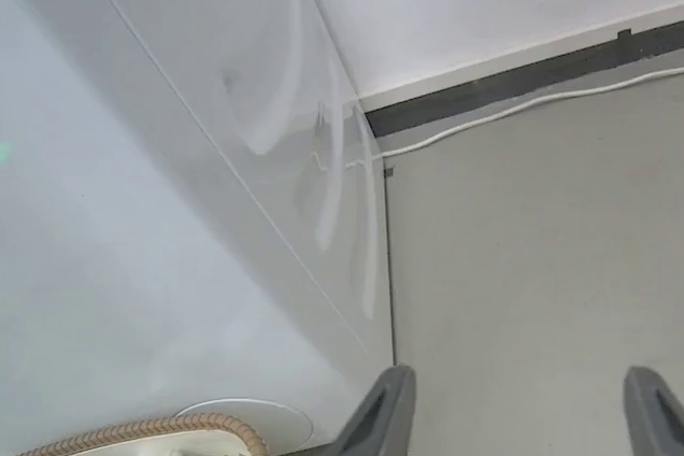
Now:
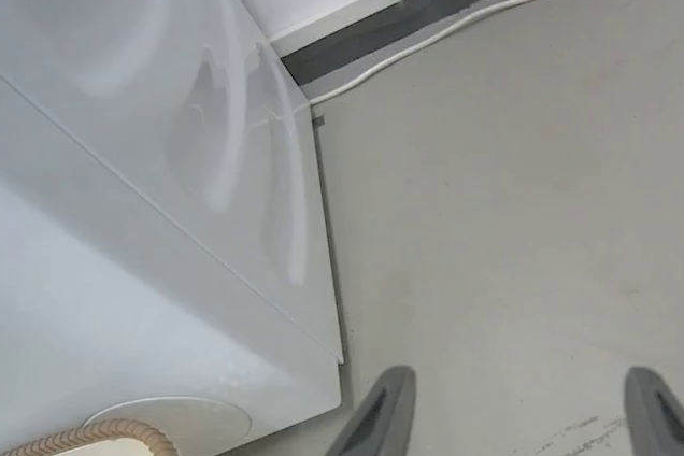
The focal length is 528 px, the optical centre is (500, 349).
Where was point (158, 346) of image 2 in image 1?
[264, 357]
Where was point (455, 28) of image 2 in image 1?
[520, 108]
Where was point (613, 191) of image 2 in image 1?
[646, 272]
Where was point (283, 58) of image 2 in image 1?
[366, 113]
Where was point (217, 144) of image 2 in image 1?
[322, 192]
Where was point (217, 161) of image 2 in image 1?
[321, 207]
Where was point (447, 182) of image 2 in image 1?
[500, 243]
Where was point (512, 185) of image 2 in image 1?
[558, 254]
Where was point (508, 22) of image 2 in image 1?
[567, 110]
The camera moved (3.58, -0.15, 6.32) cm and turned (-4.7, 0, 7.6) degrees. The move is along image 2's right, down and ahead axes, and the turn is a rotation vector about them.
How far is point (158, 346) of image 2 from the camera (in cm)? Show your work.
Same point in image 1: (264, 357)
Lens distortion: small
With the camera's turn undone = (264, 357) rotated by (4.7, 0, -7.6) degrees = (264, 345)
Parallax in x = 264 − 158 = 106 px
Pixels from centre = 264 − 500 = -236 px
Depth = (focal length × move right − pixels from centre × move ahead) ÷ parallax = (528 × 3.58 − (-236) × 6.32) ÷ 106 = (1890.24 − (-1491.52)) ÷ 106 = 3381.76 ÷ 106 = 31.9 cm
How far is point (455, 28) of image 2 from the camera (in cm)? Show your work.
Same point in image 1: (520, 108)
Lens distortion: small
With the camera's turn undone = (520, 108) rotated by (4.7, 0, -7.6) degrees = (484, 53)
Parallax in x = 484 − 455 = 29 px
Pixels from centre = 484 − 500 = -16 px
Depth = (focal length × move right − pixels from centre × move ahead) ÷ parallax = (528 × 3.58 − (-16) × 6.32) ÷ 29 = (1890.24 − (-101.12)) ÷ 29 = 1991.36 ÷ 29 = 68.7 cm
